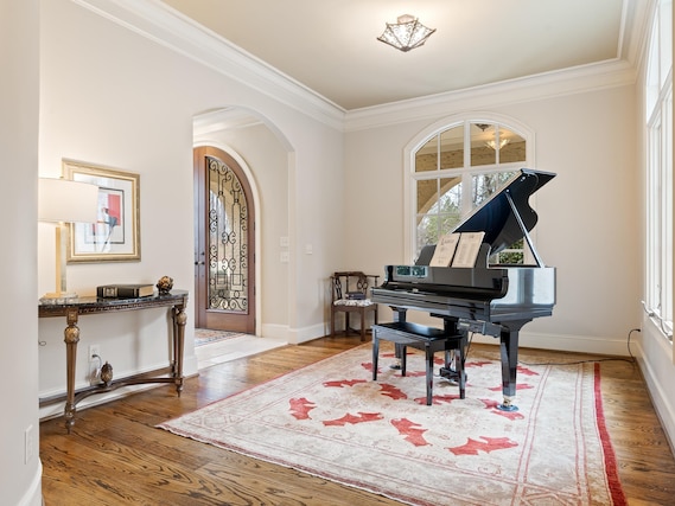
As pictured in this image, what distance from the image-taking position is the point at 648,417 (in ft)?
9.00

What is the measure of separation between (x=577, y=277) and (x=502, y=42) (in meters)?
2.51

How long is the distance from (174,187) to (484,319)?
264 cm

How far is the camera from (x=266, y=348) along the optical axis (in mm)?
4881

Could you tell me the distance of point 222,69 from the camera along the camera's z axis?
162 inches

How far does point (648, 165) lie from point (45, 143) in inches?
178

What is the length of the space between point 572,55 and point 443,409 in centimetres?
362

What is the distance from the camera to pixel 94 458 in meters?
2.27

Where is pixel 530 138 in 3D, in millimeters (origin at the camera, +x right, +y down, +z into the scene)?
(2160, -1285, 4868)

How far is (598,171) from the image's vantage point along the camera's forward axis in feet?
14.8

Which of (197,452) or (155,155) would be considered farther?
(155,155)

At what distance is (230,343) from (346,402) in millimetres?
2557

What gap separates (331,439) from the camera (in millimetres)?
2465

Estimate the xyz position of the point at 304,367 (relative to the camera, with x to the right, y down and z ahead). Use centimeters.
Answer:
(-31, 106, 403)

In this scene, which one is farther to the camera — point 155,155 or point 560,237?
point 560,237

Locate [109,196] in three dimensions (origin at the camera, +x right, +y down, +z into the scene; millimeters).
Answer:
(-1638, -409, 3156)

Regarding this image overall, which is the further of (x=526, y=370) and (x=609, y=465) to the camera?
(x=526, y=370)

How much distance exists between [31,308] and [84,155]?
1668 millimetres

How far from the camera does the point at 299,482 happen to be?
2.01 m

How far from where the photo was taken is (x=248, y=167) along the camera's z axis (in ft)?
19.0

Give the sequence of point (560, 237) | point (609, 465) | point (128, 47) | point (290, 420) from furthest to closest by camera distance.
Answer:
point (560, 237)
point (128, 47)
point (290, 420)
point (609, 465)

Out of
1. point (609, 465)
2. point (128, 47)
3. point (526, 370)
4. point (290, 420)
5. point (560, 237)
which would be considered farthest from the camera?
point (560, 237)

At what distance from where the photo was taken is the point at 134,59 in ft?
11.0
